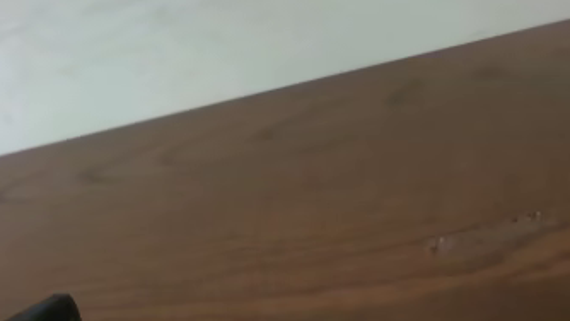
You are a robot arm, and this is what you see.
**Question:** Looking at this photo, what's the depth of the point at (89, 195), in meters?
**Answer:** Somewhere near 0.553 m.

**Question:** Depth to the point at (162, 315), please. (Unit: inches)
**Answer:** About 14.8 in.

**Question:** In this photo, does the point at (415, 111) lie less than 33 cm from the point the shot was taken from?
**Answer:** no

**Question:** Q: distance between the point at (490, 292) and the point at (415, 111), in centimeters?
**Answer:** Close to 21.9 cm.

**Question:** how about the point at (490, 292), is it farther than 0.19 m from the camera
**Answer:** yes

